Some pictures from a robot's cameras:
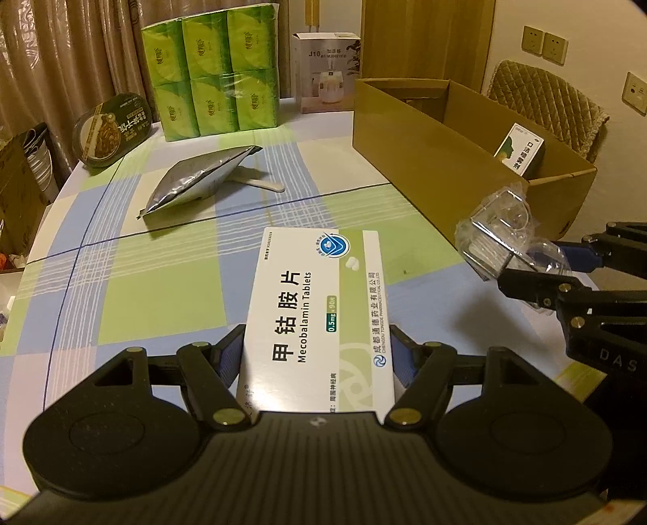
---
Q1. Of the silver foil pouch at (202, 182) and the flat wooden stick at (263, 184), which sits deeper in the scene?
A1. The flat wooden stick

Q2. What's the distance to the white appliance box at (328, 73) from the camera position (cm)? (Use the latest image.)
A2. Approximately 56.6 cm

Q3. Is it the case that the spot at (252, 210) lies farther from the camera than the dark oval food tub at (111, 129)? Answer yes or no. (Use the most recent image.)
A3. No

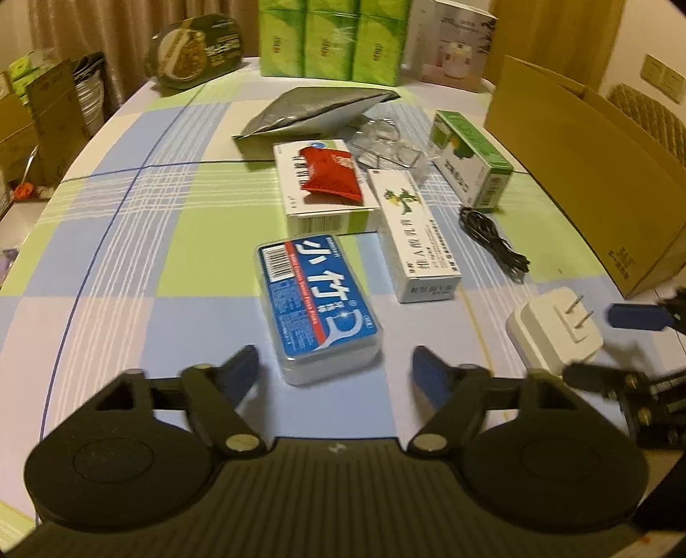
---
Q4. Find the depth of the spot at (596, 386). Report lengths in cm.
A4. Approximately 12.3 cm

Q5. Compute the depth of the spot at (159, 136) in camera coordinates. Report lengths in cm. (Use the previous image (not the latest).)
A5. Approximately 57.4 cm

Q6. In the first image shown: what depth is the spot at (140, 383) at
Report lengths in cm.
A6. Approximately 6.9 cm

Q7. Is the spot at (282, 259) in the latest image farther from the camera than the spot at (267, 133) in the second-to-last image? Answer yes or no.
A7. No

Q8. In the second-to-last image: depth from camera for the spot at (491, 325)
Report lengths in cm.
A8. Approximately 26.4 cm

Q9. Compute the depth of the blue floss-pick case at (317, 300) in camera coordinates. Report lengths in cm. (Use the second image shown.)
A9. Approximately 16.5 cm

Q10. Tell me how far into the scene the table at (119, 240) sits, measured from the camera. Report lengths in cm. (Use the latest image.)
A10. Approximately 22.6 cm

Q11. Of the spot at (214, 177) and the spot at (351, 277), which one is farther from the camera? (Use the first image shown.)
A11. The spot at (214, 177)

